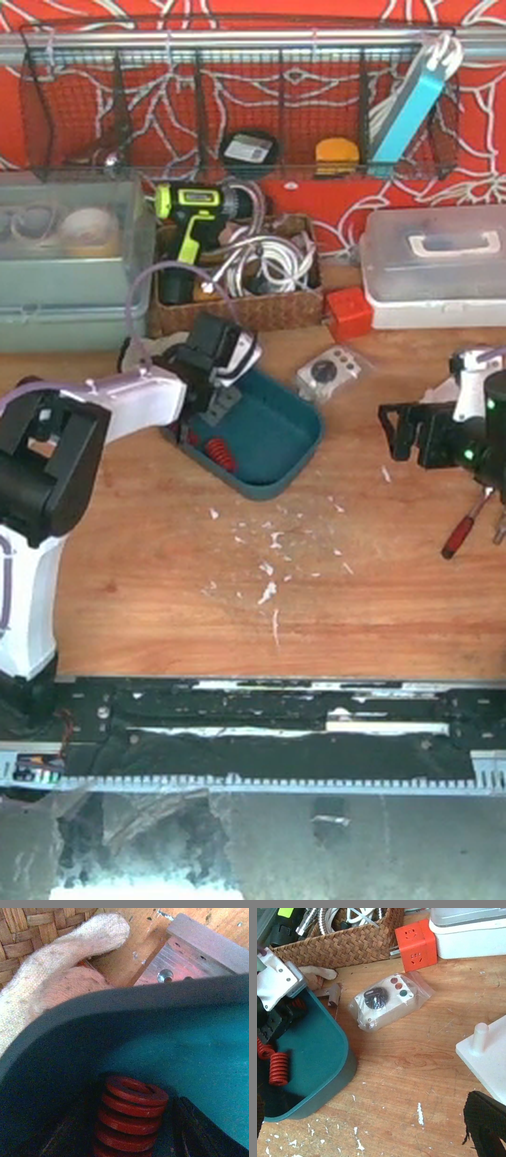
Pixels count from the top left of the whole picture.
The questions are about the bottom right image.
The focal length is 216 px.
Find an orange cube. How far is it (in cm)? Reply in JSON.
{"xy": [416, 938], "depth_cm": 35.1}
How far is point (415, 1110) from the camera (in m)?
0.281
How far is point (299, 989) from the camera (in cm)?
33.4
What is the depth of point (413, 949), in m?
0.353
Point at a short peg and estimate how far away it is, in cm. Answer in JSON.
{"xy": [480, 1038], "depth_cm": 24.1}
